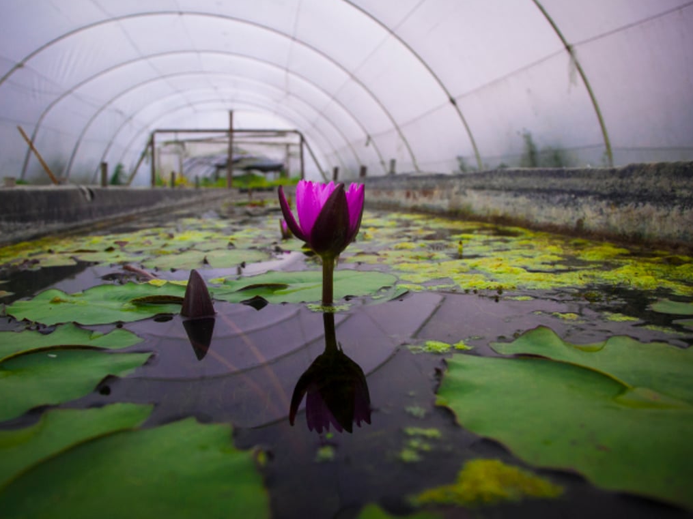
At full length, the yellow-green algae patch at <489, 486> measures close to 3.9 in.
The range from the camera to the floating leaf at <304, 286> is 23.1 in.
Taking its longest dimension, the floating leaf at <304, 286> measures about 8.3 in.
